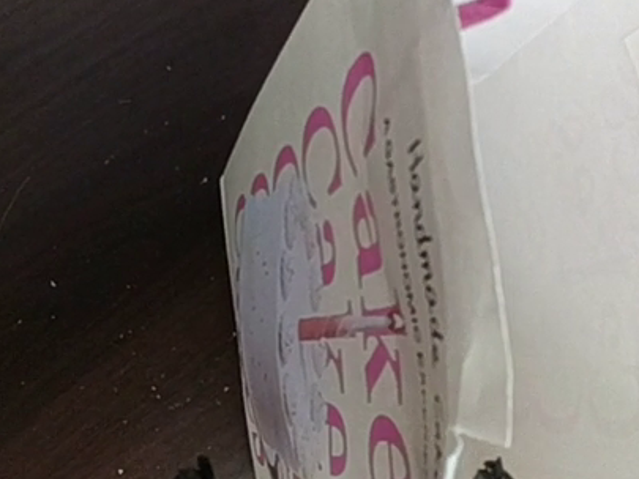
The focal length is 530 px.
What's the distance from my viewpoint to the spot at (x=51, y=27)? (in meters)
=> 0.356 metres
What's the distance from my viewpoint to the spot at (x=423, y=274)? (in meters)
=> 0.110 metres
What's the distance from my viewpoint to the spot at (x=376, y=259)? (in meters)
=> 0.133 metres
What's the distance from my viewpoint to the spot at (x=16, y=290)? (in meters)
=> 0.309 metres
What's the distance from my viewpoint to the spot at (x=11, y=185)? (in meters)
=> 0.325 metres
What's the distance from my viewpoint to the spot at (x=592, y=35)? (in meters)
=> 0.180 metres
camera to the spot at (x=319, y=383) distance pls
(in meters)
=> 0.174 metres
